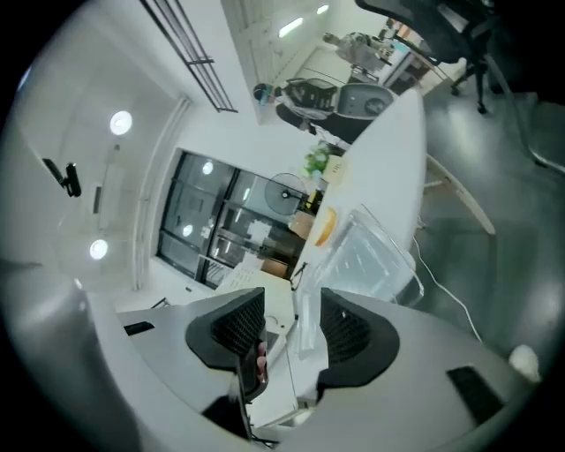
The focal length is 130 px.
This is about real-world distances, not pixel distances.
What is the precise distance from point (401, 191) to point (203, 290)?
430.3 cm

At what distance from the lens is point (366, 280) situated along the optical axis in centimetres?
18.3

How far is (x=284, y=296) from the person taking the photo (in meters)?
0.452

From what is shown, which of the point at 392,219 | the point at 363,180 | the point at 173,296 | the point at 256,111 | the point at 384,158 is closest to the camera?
the point at 392,219

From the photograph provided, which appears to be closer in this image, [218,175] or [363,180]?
[363,180]

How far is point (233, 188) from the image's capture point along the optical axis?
3.176 meters

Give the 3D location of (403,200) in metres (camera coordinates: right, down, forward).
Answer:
(0.171, -0.038, 0.163)

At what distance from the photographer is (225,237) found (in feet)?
10.693

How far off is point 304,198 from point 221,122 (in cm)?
293.0

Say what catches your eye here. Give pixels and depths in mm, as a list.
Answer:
- tray [370,257]: 196 mm

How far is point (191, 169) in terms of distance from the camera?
3.092 m

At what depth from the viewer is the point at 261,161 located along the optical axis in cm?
286.4

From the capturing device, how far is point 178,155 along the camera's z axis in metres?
2.936

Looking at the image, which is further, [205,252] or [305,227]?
[205,252]

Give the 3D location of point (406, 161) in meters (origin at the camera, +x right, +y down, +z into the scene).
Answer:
(0.197, -0.109, 0.169)

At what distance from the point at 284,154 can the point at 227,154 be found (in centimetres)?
138.6

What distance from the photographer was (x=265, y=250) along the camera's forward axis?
3298mm

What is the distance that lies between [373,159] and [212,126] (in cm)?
407.8
